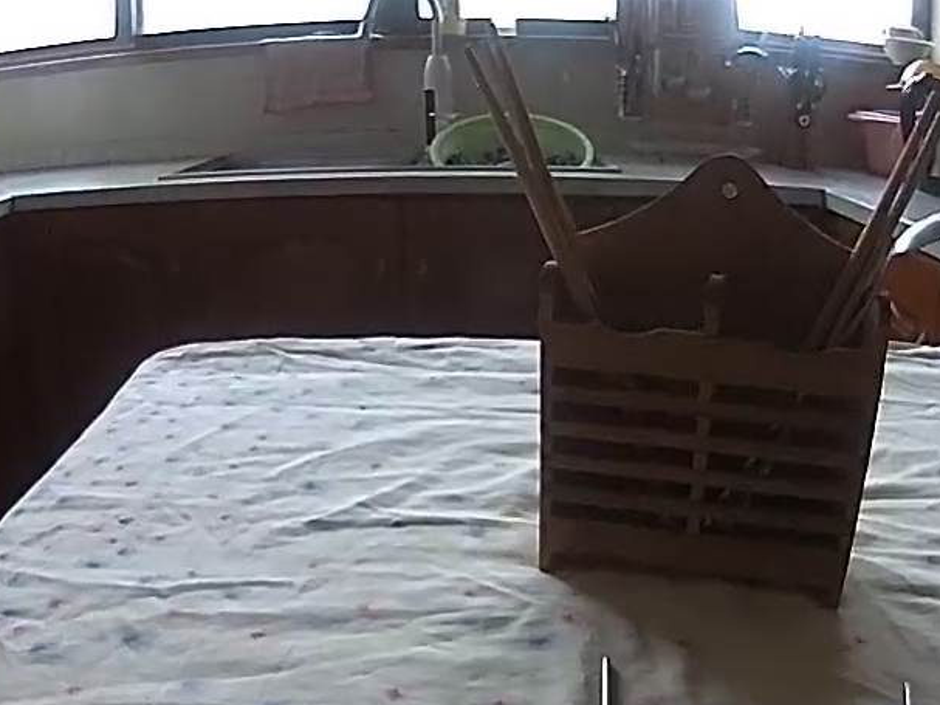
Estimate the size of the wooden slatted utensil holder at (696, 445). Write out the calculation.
Actual size ≈ 19.1 cm
Edge pixels: (681, 575), (733, 158)
Size in pixels = sqrt((733 - 681)^2 + (575 - 158)^2) = 420 px
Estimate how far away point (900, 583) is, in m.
0.41
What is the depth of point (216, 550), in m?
0.45
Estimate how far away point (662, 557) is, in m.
0.42
